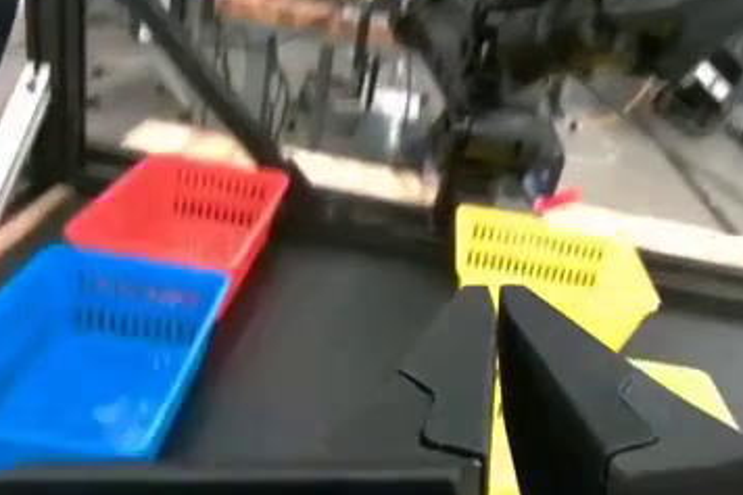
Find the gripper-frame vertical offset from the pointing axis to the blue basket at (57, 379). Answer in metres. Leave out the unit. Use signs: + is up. -0.171
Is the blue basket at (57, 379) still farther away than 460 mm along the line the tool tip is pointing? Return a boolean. false
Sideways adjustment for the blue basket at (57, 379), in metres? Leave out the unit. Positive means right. -0.234
